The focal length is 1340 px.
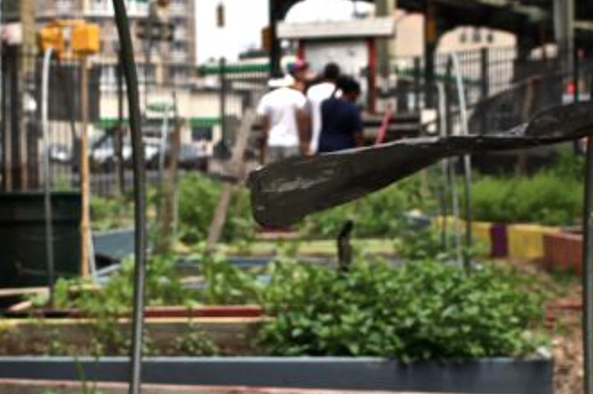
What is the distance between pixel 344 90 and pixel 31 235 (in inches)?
200

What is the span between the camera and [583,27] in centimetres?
5528

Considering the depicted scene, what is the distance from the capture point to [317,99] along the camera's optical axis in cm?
1272

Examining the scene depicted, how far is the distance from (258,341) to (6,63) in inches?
362

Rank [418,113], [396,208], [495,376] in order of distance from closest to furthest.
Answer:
[495,376], [396,208], [418,113]

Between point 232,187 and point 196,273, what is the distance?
8.08ft

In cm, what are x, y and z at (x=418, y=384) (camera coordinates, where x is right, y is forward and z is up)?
(48, 529, -74)

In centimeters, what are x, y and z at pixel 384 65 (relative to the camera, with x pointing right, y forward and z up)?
(160, 2479, 240)

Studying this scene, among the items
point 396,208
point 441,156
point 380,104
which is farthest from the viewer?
point 380,104

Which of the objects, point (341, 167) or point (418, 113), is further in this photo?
point (418, 113)

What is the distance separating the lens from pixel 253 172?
7.88ft

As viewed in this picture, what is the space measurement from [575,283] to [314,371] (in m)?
5.70

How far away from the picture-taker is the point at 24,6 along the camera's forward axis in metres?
15.4

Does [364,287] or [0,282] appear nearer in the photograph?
[364,287]

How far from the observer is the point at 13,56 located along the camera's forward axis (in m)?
14.4

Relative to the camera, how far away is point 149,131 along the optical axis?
33.2 m

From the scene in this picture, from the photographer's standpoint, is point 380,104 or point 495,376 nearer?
point 495,376

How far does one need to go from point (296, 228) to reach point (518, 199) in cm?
303

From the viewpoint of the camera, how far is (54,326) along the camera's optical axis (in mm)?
5979

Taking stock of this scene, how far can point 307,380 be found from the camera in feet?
17.4

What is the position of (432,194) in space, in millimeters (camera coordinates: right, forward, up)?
(1375, 13649, 24)

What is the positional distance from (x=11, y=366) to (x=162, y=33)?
19.9 m

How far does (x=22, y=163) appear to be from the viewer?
14367 millimetres
